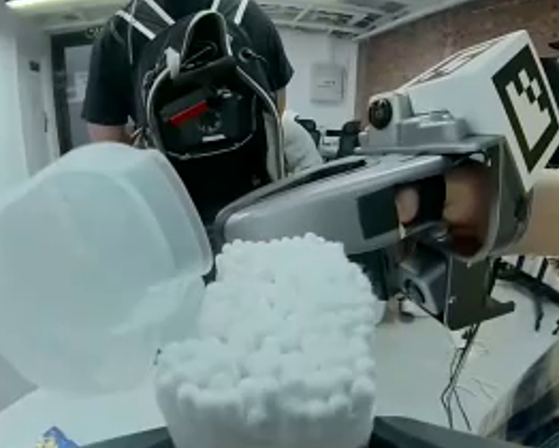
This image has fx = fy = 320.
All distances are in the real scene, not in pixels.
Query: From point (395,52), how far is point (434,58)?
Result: 0.86 metres
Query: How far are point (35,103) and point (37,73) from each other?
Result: 0.43 metres
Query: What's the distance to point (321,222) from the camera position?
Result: 0.13 metres
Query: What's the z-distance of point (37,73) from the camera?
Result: 3.55 metres
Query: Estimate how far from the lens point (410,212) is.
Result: 0.14 metres
